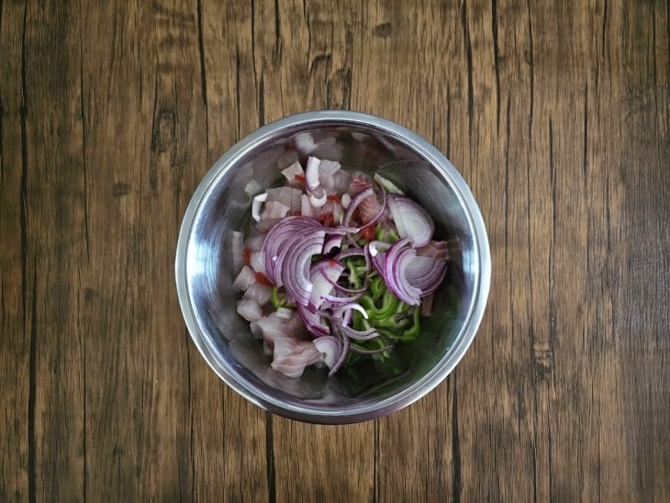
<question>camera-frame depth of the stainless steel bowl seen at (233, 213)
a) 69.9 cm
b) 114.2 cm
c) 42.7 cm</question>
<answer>a) 69.9 cm</answer>
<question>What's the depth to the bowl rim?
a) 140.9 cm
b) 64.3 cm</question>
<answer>b) 64.3 cm</answer>
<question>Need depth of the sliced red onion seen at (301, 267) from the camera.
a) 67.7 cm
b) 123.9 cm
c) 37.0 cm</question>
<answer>a) 67.7 cm</answer>
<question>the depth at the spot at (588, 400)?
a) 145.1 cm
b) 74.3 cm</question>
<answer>b) 74.3 cm</answer>
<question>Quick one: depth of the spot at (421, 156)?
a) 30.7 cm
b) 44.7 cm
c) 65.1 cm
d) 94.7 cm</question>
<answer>c) 65.1 cm</answer>
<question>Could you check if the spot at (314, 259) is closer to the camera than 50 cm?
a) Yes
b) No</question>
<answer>b) No</answer>
